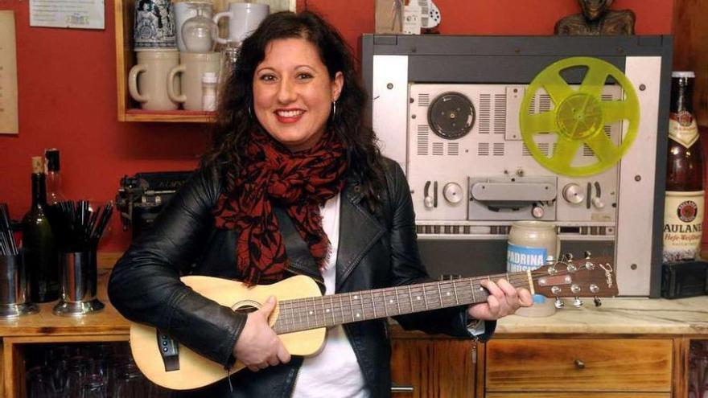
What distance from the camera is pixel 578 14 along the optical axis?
2.19 meters

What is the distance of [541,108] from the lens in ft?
6.53

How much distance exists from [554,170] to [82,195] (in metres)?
1.33

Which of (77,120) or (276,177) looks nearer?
(276,177)

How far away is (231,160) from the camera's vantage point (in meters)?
1.64

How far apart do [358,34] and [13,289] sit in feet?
3.73

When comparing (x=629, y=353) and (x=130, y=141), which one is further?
(x=130, y=141)

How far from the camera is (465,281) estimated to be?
5.04 ft

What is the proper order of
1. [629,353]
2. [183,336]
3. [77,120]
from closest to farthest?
1. [183,336]
2. [629,353]
3. [77,120]

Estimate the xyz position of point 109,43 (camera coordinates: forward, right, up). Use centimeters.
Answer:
(229, -70, 44)

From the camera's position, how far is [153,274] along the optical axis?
1.51 meters

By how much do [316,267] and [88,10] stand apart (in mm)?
1151

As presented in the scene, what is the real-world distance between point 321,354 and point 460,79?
787 mm

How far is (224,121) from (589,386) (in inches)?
40.3

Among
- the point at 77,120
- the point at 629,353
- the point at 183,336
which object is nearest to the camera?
the point at 183,336

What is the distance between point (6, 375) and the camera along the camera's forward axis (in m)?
1.77

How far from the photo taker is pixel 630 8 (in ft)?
7.54

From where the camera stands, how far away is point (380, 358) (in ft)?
5.34

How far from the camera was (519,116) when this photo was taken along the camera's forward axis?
1.99 m

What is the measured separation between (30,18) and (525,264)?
1517 millimetres

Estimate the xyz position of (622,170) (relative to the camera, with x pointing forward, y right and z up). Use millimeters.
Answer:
(2006, 670, 72)

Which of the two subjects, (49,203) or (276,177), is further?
(49,203)

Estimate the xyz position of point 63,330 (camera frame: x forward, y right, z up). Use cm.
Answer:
(178, -64, -29)
